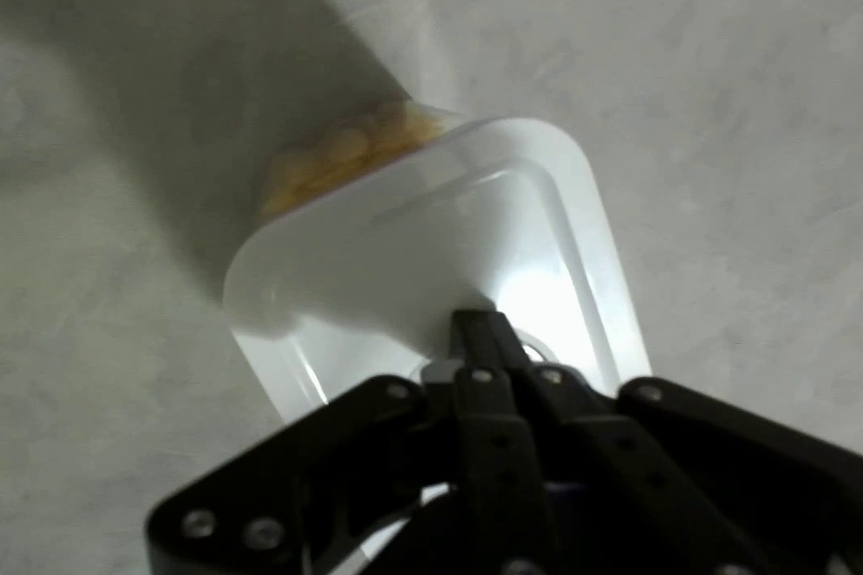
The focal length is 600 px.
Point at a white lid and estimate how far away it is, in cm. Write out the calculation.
Position in the image: (469, 229)
Endpoints: (242, 347), (611, 238)
Size in the image = sqrt((611 - 242)**2 + (347 - 238)**2) = 385 px
True size ~ 10.8 cm
Depth = focal length * true size / size in the image = 600 * 10.8 / 385 = 16.8 cm
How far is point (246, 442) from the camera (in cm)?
37.3
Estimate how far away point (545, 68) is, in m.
0.310
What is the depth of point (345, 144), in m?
0.289
